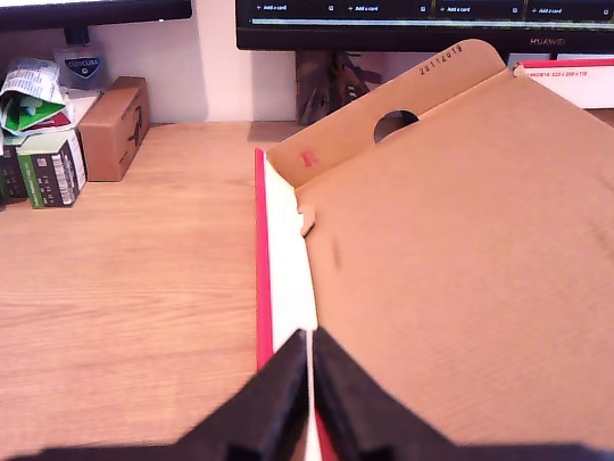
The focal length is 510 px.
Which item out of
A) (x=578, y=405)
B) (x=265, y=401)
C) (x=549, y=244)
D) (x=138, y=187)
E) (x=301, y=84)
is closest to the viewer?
(x=265, y=401)

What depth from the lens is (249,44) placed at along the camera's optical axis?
458 millimetres

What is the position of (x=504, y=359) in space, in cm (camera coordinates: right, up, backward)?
(8.3, -5.5, -22.0)

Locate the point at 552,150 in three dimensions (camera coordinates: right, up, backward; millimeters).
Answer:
(142, 46, -304)

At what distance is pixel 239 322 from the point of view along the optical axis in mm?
311

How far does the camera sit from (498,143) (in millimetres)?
339

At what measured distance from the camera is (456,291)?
0.864 feet

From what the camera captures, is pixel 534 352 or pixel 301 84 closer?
pixel 534 352

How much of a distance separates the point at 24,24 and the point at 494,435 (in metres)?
0.492

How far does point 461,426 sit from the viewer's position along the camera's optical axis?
0.682ft

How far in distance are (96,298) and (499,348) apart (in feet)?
0.791

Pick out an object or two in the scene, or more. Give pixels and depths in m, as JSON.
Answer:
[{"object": "monitor bezel", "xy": [536, 42], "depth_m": 0.466}]

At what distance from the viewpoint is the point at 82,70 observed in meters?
0.538

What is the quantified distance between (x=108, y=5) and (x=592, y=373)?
1.541 feet

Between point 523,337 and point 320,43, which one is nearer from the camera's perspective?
point 523,337

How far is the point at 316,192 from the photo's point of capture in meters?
0.427

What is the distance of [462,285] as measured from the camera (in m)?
0.264

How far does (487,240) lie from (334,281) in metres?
0.095
